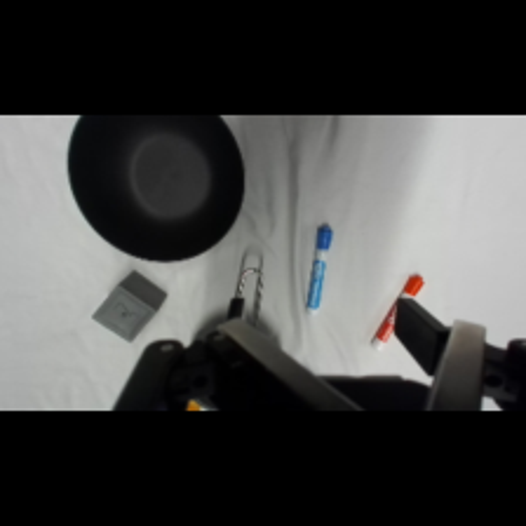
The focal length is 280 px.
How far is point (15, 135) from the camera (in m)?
0.322
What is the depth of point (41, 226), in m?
0.354
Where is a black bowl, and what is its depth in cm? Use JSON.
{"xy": [153, 186], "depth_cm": 34.8}
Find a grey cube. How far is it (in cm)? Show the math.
Pixel: (132, 306)
Endpoints: (113, 292), (147, 320)
Span in the image = sqrt((147 - 113)^2 + (320 - 292)^2) = 44 px
Real span ≈ 5.2 cm
Distance = focal length * real span / span in the image = 280 * 5.2 / 44 = 33.1 cm
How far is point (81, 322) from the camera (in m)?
0.395
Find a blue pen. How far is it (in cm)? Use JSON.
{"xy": [325, 235], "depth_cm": 38.0}
